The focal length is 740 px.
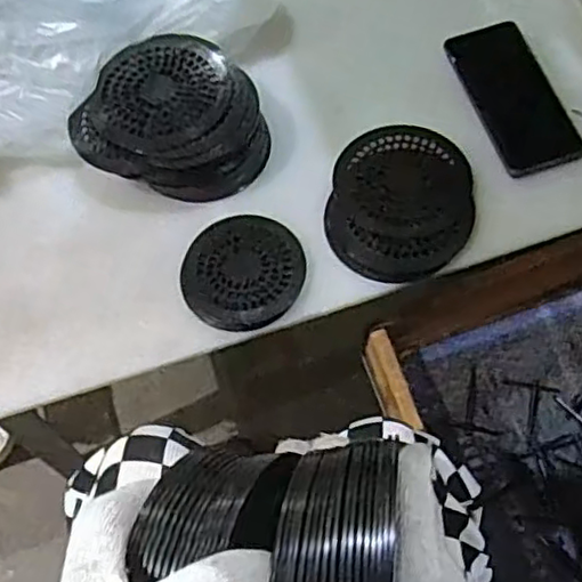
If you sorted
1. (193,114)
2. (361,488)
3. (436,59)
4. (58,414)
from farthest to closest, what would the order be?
(58,414)
(436,59)
(193,114)
(361,488)

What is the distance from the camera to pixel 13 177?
0.68m

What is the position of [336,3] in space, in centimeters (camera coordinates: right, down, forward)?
(4.6, -29.1, 75.5)

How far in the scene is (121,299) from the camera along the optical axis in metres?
0.62

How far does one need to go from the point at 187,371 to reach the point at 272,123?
433 mm

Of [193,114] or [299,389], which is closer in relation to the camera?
[193,114]

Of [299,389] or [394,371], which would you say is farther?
[299,389]

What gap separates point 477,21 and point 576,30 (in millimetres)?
93

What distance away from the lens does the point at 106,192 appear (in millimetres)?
656

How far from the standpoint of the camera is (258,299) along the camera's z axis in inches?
23.73

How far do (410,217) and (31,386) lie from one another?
1.098 feet

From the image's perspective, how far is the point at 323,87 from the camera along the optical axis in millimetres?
709

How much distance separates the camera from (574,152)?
63.9cm

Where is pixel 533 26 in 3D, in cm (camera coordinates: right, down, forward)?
(22.8, -24.9, 68.6)

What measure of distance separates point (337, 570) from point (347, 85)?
530 millimetres

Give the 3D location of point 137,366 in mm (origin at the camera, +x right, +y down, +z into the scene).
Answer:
(-123, 61, 600)

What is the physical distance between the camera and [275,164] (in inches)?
26.23

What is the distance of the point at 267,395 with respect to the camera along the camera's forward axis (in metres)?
0.98

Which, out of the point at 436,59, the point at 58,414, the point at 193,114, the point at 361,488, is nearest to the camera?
the point at 361,488

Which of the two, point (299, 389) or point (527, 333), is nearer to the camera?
point (527, 333)

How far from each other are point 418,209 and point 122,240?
0.25 meters

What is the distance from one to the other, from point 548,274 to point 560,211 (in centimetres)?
10.7

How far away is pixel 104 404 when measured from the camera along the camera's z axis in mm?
976
